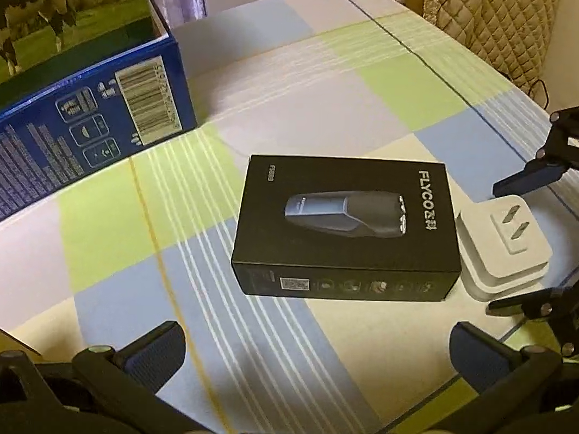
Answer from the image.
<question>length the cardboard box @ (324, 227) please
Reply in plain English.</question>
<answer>12.2 cm.</answer>
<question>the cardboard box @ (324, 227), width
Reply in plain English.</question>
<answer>About 8.4 cm.</answer>
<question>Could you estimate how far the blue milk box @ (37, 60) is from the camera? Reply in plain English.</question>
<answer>About 20.2 cm from the camera.</answer>
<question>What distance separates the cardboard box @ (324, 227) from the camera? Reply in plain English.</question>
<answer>Estimated at 22.1 cm.</answer>
